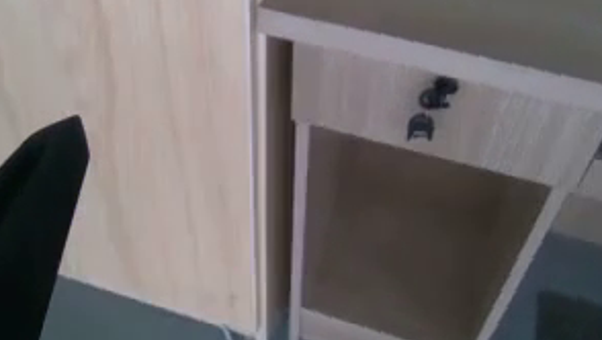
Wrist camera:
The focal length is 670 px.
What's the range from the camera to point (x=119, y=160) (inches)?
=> 29.4 in
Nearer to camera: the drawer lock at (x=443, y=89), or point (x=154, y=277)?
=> The drawer lock at (x=443, y=89)
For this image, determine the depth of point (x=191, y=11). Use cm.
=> 57.1 cm
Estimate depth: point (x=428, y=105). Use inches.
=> 22.1 in
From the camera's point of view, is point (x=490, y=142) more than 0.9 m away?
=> No
